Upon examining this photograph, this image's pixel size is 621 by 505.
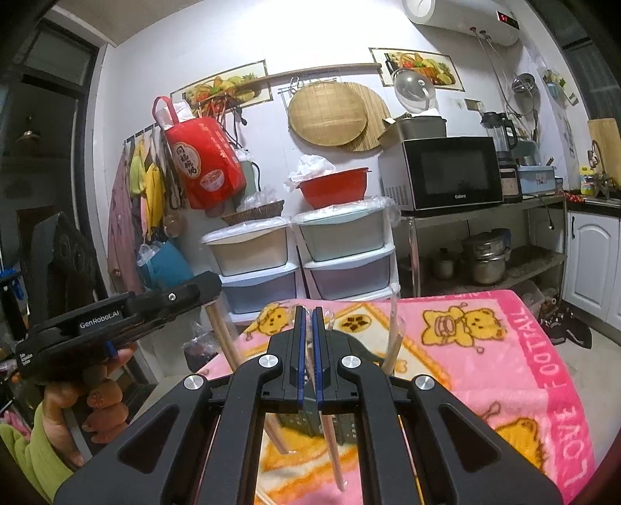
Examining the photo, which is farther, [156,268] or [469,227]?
[469,227]

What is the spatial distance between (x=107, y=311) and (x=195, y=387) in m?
0.081

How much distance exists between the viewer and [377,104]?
1.008 metres

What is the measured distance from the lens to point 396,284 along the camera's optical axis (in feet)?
2.906

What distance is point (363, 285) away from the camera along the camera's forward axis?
881 mm

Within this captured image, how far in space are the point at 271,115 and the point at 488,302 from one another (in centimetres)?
120.6

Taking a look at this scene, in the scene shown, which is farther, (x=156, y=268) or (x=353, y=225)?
(x=156, y=268)

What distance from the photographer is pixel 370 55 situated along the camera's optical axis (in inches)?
37.92

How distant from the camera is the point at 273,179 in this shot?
1118 millimetres

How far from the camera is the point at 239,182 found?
98.0 centimetres

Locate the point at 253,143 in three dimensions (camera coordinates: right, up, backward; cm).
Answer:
(-27.2, 56.0, -108.1)

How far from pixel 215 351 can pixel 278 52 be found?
5.381 feet

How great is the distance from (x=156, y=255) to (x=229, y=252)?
39.3cm

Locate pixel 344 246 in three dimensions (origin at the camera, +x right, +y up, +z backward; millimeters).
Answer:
(127, 32, -828)

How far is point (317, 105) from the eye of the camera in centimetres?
100.8

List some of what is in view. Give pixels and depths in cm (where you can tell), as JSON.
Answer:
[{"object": "chopstick", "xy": [333, 439]}, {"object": "blanket", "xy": [485, 350], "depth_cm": 35.5}]

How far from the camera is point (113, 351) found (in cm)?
11.3

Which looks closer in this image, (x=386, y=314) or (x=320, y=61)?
(x=386, y=314)
